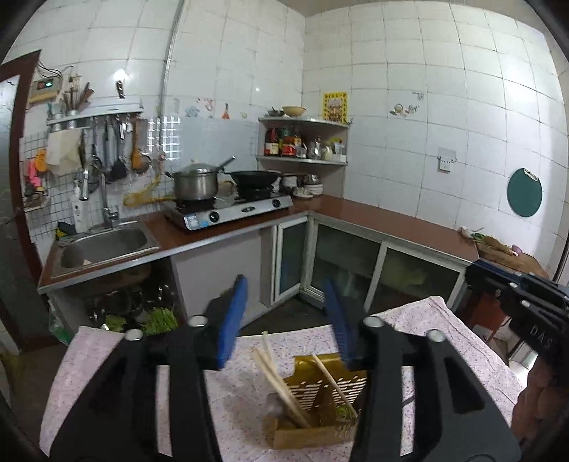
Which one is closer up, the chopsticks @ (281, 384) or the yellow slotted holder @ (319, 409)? chopsticks
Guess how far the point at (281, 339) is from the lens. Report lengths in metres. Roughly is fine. 0.44
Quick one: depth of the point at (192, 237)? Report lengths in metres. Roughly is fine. 0.92
